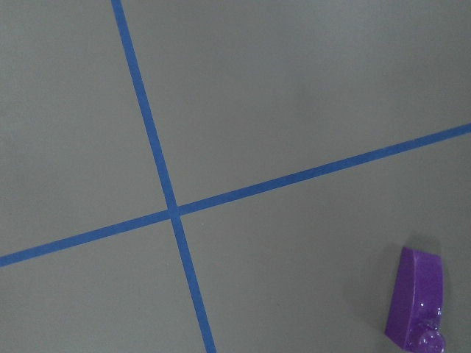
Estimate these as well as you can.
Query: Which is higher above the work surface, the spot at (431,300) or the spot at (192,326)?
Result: The spot at (431,300)
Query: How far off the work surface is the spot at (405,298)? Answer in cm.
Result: About 2.3 centimeters
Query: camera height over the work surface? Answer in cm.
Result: About 35.7 centimeters
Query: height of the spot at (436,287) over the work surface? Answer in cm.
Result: About 3.3 centimeters
